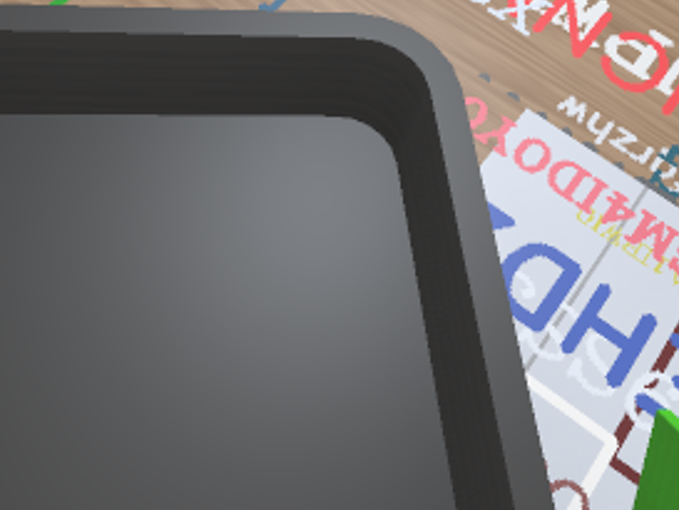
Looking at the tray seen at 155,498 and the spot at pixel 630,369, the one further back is the spot at pixel 630,369.
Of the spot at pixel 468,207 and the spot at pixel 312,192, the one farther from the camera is the spot at pixel 312,192.
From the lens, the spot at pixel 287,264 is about 0.156m away.
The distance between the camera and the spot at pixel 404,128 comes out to 0.167m.
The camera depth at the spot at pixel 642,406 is 0.160m.
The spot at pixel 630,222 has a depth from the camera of 0.183m.
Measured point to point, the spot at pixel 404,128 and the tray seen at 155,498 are 0.094m apart.
